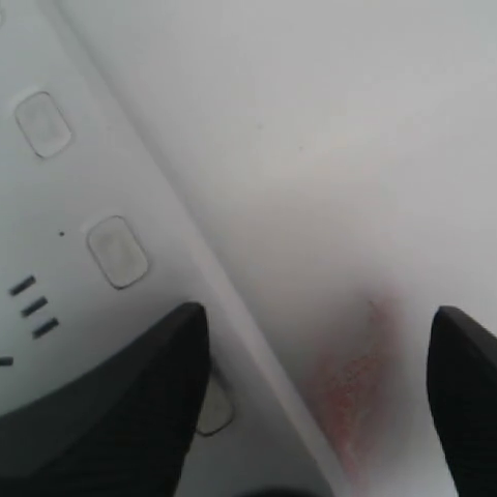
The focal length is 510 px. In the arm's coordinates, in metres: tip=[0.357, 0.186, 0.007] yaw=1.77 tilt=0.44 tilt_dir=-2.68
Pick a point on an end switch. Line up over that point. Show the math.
End switch: pixel (215, 407)
Spot straight below the gripper: (325, 354)
Gap right in the image ≈ -0.025 m
Gap up in the image ≈ -0.010 m
Image right, in the arm's axes = (cos(yaw), sin(yaw)) = (cos(1.77), sin(1.77)) = (-0.198, 0.980)
Image up, in the arm's axes = (-sin(yaw), cos(yaw)) = (-0.980, -0.198)
Move = gap right * image right + gap up * image up = -0.025 * (-0.198, 0.980) + (-0.010) * (-0.980, -0.198) = (0.015, -0.023) m
New position = tip + move = (0.357, 0.186) + (0.015, -0.023) = (0.372, 0.163) m
Length of the move = sqrt(0.015^2 + (-0.023)^2) = 0.027 m
Lined up before the move (within 0.02 m)? 0.027 >= 0.02, so no
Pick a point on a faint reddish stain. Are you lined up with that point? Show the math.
Faint reddish stain: pixel (350, 384)
Spot straight below the gripper: (325, 354)
Gap right in the image ≈ 0.007 m
Gap up in the image ≈ -0.009 m
Image right, in the arm's axes = (cos(yaw), sin(yaw)) = (cos(1.77), sin(1.77)) = (-0.198, 0.980)
Image up, in the arm's axes = (-sin(yaw), cos(yaw)) = (-0.980, -0.198)
Move = gap right * image right + gap up * image up = 0.007 * (-0.198, 0.980) + (-0.009) * (-0.980, -0.198) = (0.007, 0.009) m
New position = tip + move = (0.357, 0.186) + (0.007, 0.009) = (0.364, 0.195) m
Length of the move = sqrt(0.007^2 + 0.009^2) = 0.011 m
Lined up (within 0.02 m)? 0.011 < 0.02, so yes
